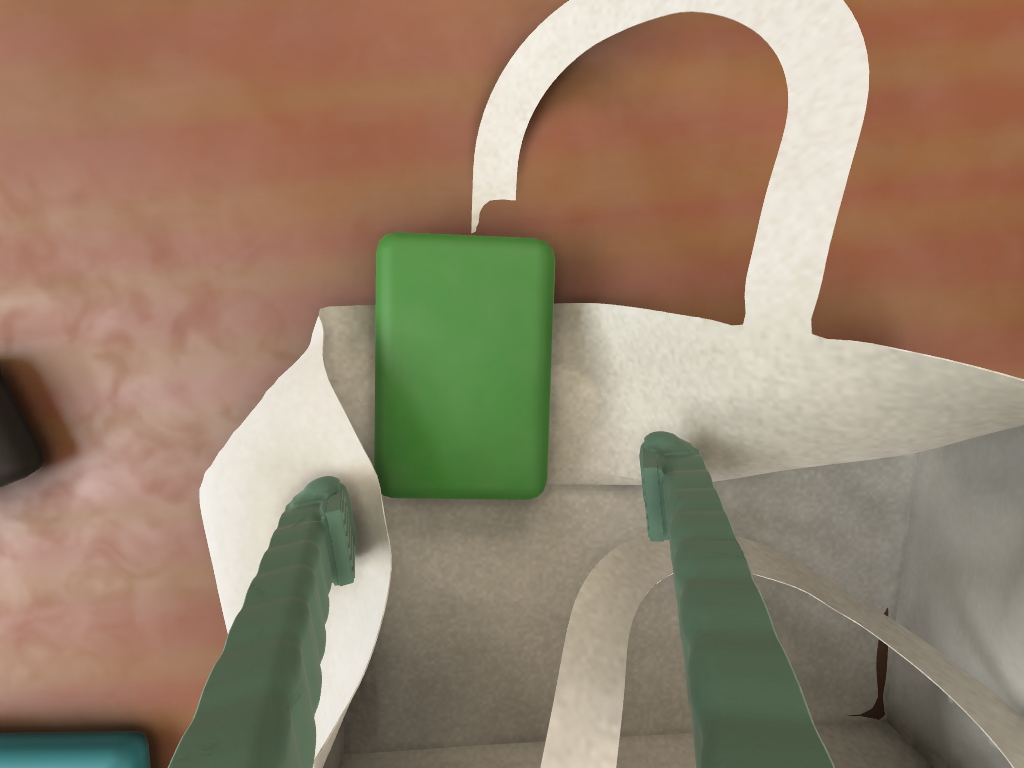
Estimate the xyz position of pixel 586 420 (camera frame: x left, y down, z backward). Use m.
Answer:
(-0.047, 0.023, -0.288)

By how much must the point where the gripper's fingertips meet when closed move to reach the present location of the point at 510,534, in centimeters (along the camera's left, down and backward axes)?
(-0.6, 4.5, -7.2)

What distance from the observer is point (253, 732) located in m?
0.080

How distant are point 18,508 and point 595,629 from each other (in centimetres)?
36.2

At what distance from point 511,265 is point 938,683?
0.906 feet

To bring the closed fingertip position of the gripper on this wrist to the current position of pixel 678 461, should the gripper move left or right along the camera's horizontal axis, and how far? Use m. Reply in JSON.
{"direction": "right", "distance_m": 0.078}

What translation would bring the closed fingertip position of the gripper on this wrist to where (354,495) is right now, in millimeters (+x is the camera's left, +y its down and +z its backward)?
(71, 1, 2)

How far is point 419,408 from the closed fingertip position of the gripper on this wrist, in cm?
6.3

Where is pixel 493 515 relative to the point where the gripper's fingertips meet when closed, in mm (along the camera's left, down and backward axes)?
(5, 32, -71)

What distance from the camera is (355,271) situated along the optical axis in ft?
0.915

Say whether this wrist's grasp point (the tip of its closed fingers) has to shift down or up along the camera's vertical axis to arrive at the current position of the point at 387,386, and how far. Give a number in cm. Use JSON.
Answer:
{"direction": "up", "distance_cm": 5.3}

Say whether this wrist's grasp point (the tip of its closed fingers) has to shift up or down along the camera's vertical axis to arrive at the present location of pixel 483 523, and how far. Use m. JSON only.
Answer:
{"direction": "down", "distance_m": 0.037}

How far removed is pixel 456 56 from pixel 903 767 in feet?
1.714

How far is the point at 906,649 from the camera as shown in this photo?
0.714ft

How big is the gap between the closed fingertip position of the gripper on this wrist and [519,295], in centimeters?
10.4

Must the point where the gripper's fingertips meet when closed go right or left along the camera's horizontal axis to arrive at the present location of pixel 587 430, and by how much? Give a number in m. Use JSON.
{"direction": "right", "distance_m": 0.055}

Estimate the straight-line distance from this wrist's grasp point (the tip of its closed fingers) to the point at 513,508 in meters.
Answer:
0.076

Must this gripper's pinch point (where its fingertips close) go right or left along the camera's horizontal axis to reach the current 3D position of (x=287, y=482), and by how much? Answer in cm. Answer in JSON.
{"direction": "left", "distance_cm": 10.5}

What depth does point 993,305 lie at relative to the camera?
0.293m

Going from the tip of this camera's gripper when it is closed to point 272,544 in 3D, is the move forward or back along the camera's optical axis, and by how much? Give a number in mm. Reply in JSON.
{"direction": "back", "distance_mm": 63}
